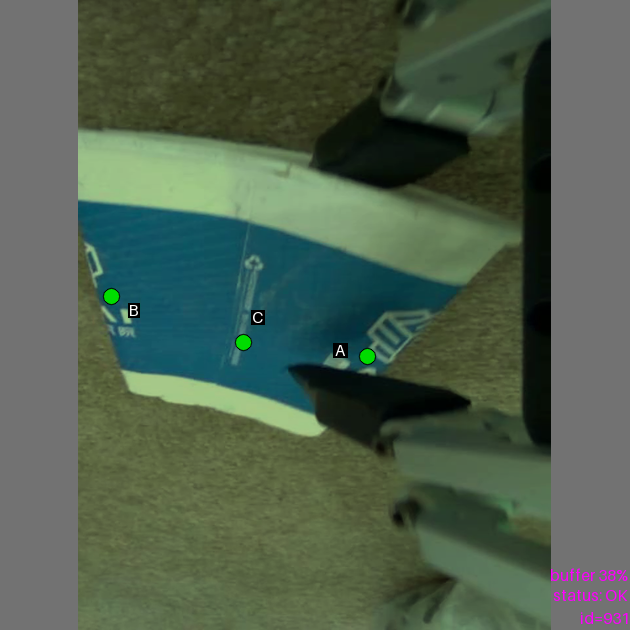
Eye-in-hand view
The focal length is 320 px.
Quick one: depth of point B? Around 147 mm.
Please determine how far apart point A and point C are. 43 mm or so.
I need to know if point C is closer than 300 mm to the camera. Yes.
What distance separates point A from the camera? Close to 142 mm.
